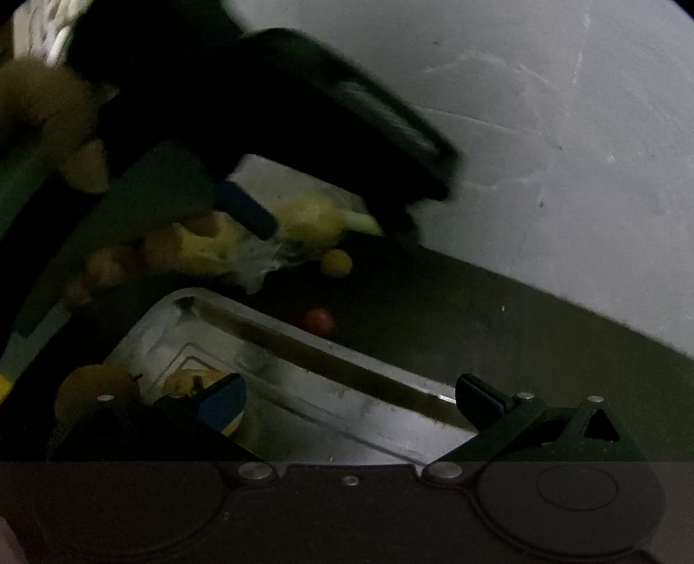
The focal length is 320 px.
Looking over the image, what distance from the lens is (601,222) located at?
21.8 cm

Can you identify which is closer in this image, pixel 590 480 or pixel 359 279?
pixel 590 480

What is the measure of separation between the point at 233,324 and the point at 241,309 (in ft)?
0.042

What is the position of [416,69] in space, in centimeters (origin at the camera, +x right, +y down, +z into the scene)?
(5.5, -18.4, 20.7)

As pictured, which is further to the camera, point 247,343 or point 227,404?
point 247,343

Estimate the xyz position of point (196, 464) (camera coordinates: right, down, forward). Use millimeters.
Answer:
(-30, 33, 52)

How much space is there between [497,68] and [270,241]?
231 mm

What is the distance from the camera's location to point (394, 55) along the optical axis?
0.668 feet

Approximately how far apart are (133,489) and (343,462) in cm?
14.8

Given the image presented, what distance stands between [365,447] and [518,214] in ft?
0.761

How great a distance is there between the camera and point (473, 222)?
282mm

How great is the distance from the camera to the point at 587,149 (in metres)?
0.185

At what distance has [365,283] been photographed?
273 mm

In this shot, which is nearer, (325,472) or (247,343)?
(325,472)

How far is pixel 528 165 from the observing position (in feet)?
0.733

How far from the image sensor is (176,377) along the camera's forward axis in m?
0.156

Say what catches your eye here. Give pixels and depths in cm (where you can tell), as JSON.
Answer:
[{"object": "yellow fruit", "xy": [187, 382], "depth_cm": 15.5}, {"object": "clear tray", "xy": [304, 382]}]

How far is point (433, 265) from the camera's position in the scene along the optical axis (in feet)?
0.966
